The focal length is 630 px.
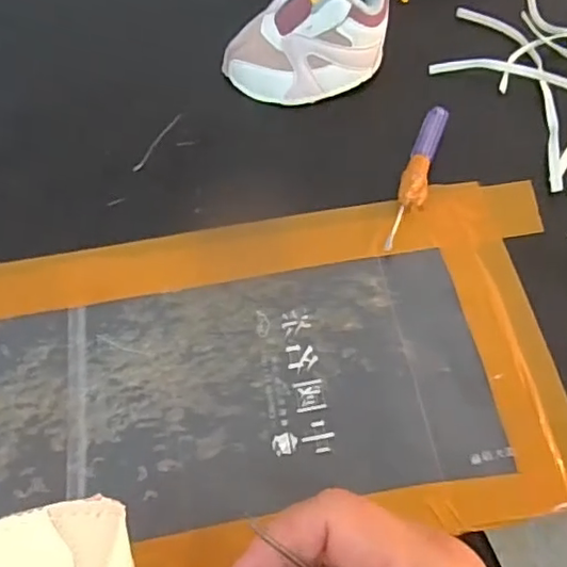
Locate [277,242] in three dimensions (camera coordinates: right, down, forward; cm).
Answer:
(-0.4, -2.6, 40.2)

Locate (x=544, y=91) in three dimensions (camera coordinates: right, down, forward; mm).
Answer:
(193, -142, 456)

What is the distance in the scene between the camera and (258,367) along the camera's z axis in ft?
1.204

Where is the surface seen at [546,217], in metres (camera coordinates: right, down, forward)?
(0.173, -0.043, 0.410)

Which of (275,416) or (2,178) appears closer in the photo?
(275,416)

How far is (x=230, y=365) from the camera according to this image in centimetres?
36.9

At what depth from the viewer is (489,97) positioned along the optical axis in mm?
464

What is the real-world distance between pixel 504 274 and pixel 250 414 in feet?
0.579

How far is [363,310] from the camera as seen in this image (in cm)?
37.7

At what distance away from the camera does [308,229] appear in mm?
403

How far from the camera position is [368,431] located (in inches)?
13.59

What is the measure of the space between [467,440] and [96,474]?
7.83 inches

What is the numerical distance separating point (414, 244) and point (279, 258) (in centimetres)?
8.6

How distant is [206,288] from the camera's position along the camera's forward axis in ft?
1.297

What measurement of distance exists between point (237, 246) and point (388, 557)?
23.3 cm

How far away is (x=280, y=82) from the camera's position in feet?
1.514

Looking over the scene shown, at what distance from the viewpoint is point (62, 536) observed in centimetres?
19.7

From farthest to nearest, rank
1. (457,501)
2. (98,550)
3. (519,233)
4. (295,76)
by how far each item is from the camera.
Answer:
(295,76) → (519,233) → (457,501) → (98,550)

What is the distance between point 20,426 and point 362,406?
0.189 meters

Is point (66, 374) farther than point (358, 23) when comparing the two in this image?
No

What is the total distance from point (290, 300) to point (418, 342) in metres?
0.080

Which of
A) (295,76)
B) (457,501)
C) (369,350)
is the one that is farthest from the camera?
(295,76)

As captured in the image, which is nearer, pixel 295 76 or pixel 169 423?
pixel 169 423
